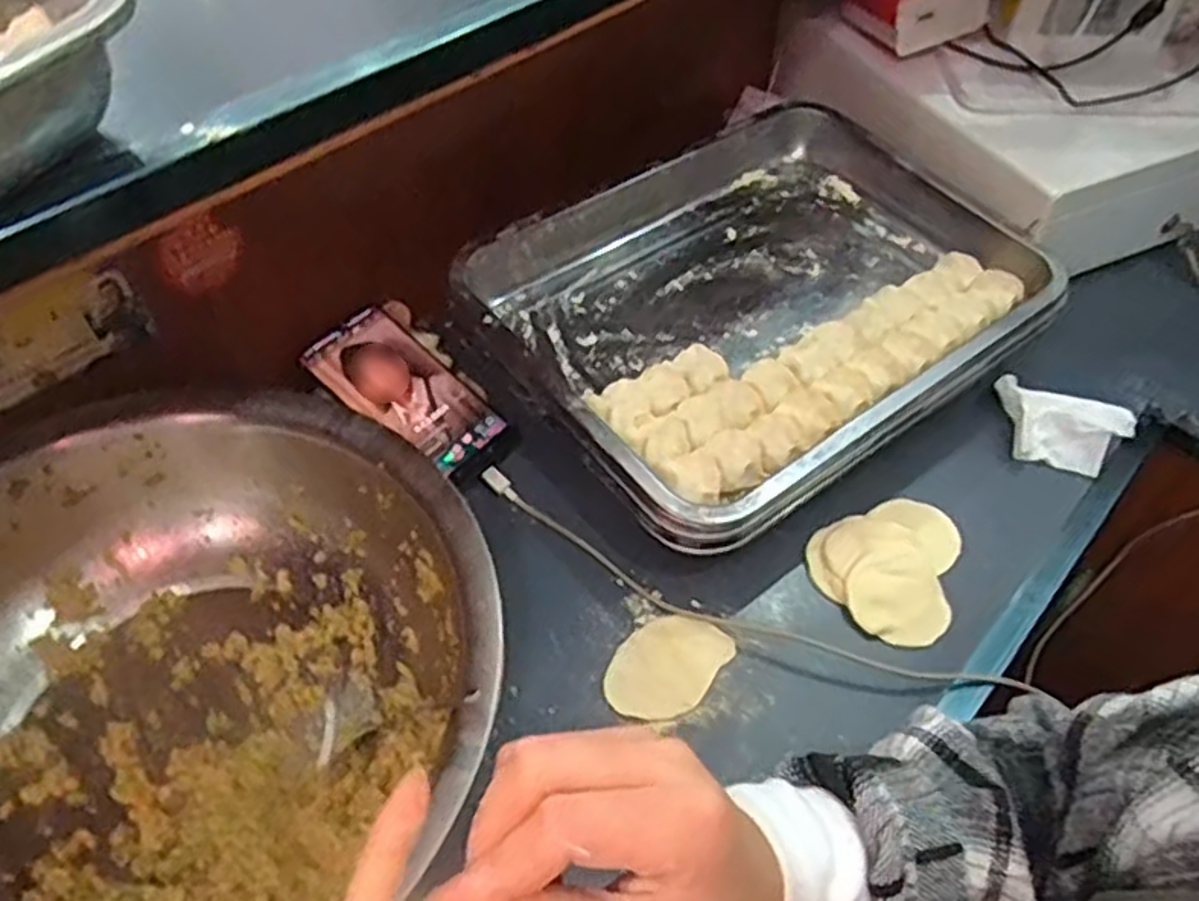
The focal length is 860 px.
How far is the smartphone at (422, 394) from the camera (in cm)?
59.9
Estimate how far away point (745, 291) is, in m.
0.608
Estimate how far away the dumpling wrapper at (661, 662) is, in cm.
50.0
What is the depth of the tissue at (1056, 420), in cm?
60.2
